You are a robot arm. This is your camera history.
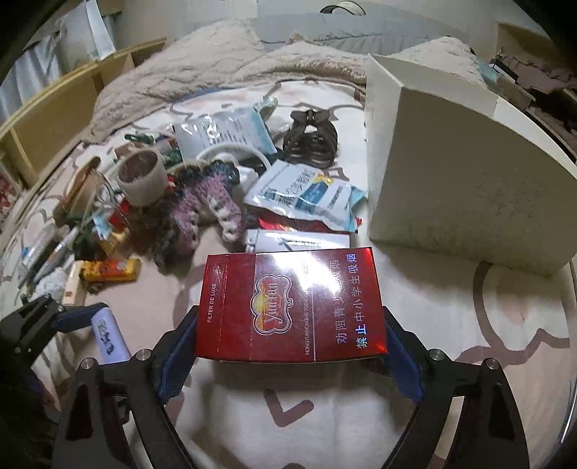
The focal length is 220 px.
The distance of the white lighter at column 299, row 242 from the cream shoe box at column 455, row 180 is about 110 millimetres.
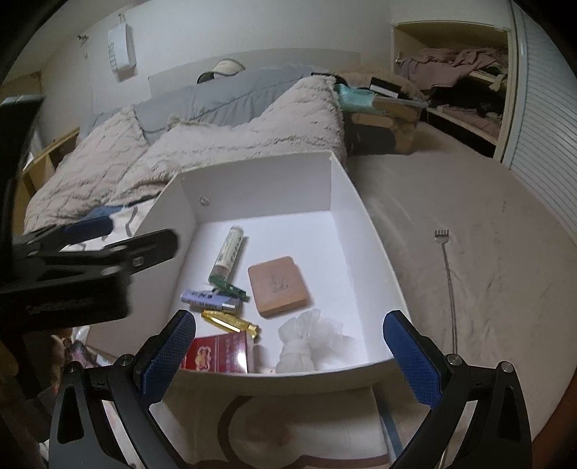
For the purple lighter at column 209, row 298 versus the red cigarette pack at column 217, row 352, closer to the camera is the red cigarette pack.
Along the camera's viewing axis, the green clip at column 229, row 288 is 273 millimetres out.
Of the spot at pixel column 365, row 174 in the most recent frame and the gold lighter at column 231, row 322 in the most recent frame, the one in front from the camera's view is the gold lighter at column 231, row 322 in the most recent frame.
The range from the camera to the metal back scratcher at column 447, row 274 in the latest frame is 290 millimetres.
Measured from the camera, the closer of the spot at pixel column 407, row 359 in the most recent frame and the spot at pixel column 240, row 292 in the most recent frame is the spot at pixel column 407, row 359 in the most recent frame.
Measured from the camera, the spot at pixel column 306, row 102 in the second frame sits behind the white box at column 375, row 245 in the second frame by 248 millimetres.
